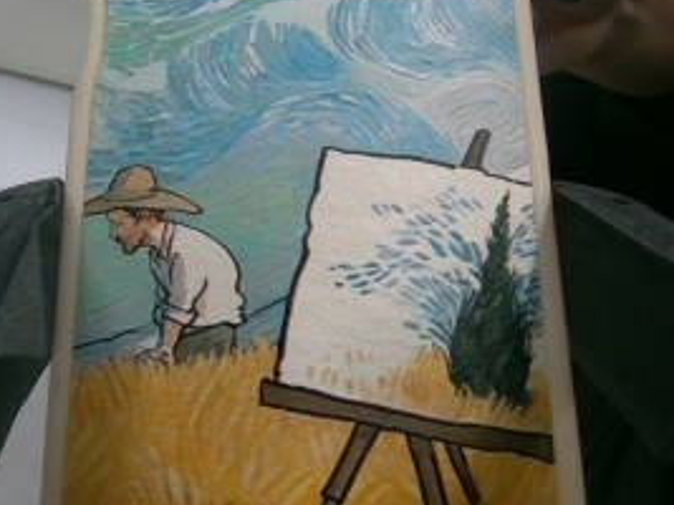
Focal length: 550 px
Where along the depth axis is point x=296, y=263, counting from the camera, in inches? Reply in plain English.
The distance between the lens and point x=296, y=263 is 3.3 inches.

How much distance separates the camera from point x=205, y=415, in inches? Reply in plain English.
Point x=205, y=415 appears at a camera distance of 3.1 inches.

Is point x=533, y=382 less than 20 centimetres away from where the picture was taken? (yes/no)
Yes.

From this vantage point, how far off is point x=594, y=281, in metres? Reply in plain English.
Point x=594, y=281 has a depth from the camera of 0.086 metres.

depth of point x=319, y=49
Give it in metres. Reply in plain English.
Point x=319, y=49 is at a depth of 0.091 metres.

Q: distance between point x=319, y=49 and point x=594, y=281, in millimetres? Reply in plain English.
The actual distance between point x=319, y=49 and point x=594, y=281 is close to 56 millimetres.

